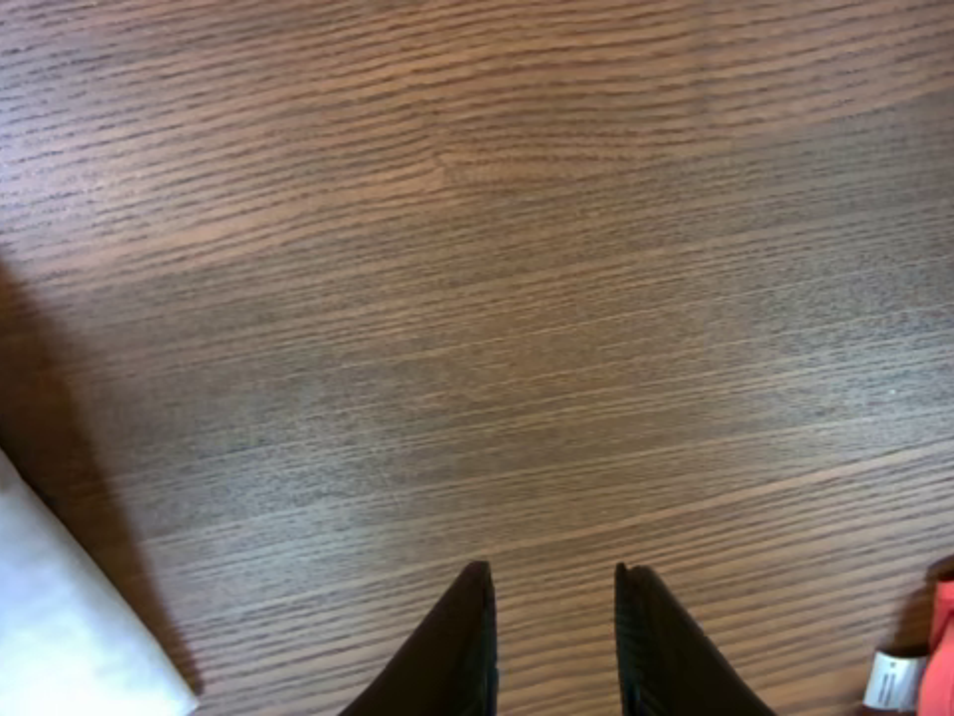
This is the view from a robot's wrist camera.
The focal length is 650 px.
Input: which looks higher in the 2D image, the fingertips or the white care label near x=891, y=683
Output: the fingertips
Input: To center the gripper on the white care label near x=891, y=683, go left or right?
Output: right
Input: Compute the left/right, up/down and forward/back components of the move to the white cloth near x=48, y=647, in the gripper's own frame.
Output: 17.4 centimetres to the left, 10.5 centimetres down, 8.0 centimetres forward
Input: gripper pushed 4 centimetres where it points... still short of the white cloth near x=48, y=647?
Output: yes
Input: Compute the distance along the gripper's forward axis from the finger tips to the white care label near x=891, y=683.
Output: 12.3 centimetres
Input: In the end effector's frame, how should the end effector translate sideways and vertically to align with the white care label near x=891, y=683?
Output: 13.9 centimetres to the right, 17.3 centimetres down
